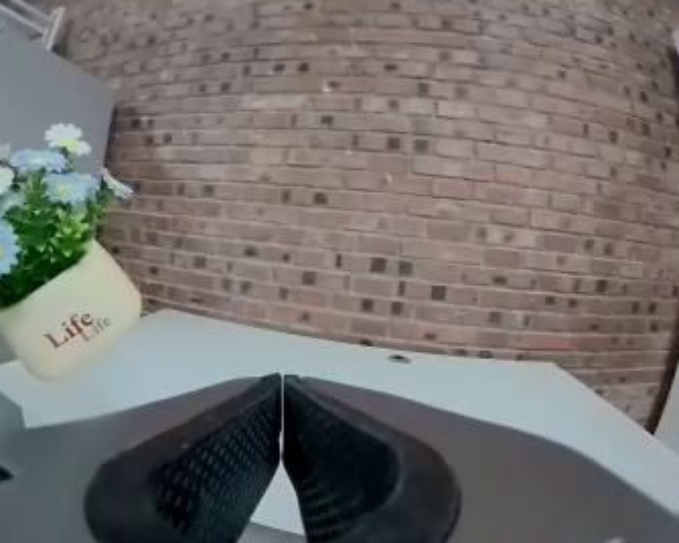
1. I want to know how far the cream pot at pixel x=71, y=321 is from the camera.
Approximately 181 millimetres.
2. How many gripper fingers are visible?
Two gripper fingers are visible.
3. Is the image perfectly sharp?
No, it looks somewhat soft and slightly blurry.
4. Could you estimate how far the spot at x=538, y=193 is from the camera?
I'd say 819 millimetres.
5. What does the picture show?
A gripper's dark fingers point toward a white surface in front of a brick wall, with a cream pot of blue and white flowers tilted in view on the left.
